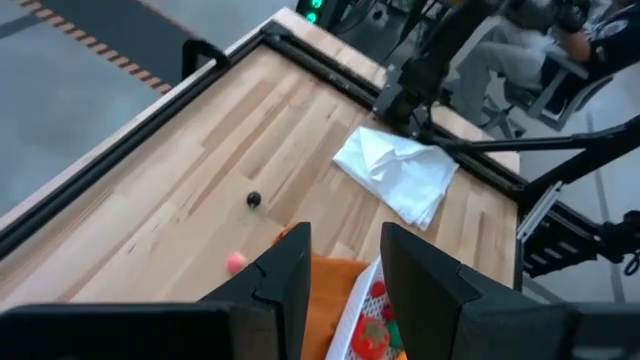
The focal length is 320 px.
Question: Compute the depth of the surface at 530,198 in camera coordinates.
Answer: The camera is 75.8 centimetres from the surface at 530,198.

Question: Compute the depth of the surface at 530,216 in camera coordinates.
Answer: The camera is 72.7 centimetres from the surface at 530,216.

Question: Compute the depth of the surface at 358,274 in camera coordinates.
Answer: The camera is 53.1 centimetres from the surface at 358,274.

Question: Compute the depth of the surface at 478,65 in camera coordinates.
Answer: The camera is 203.2 centimetres from the surface at 478,65.

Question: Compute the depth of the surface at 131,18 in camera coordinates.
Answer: The camera is 185.3 centimetres from the surface at 131,18.

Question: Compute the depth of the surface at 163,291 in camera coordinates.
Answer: The camera is 43.5 centimetres from the surface at 163,291.

